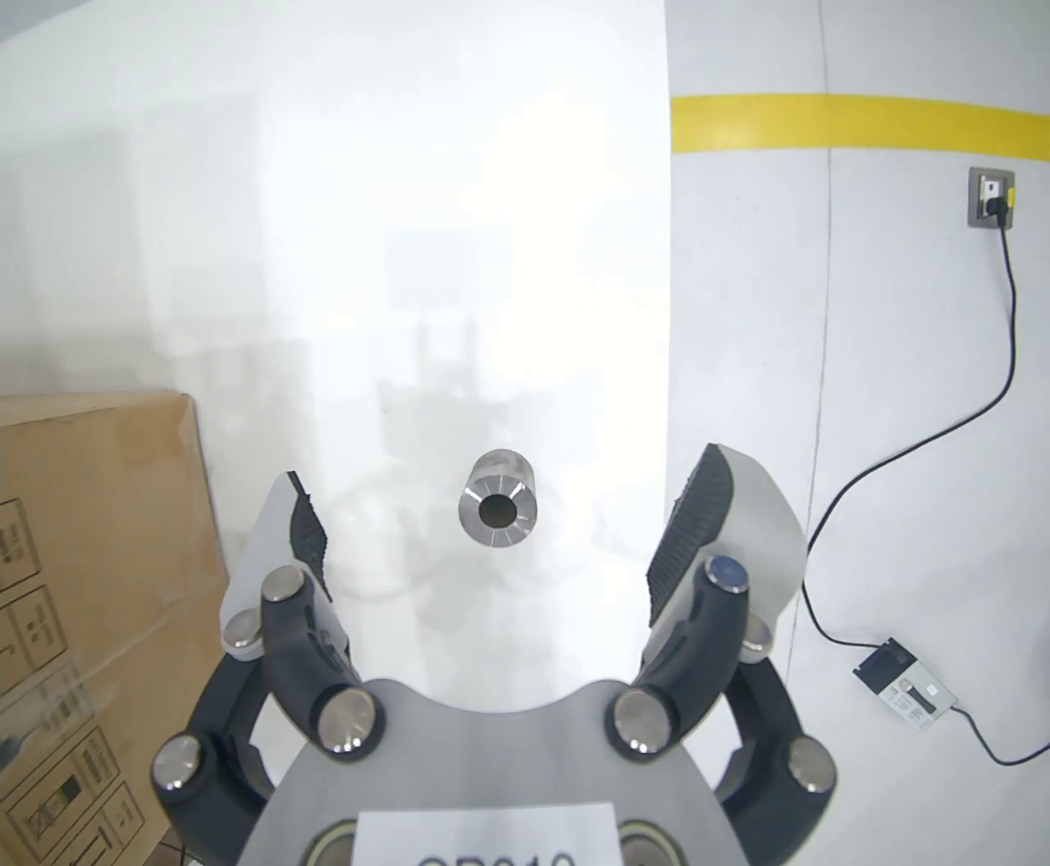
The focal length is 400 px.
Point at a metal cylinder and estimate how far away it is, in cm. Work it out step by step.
Location: (497, 500)
Opposite edges: (459, 498), (535, 498)
Size in the image = 535 - 459 = 76 px
Real size ≈ 3.6 cm
Distance = focal length · real size / size in the image = 400 · 3.6 / 76 = 18.9 cm
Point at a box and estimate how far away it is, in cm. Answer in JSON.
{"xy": [111, 563], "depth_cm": 18.4}
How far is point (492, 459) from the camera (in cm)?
21.7
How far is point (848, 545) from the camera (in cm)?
84.1
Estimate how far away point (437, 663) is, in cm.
27.4
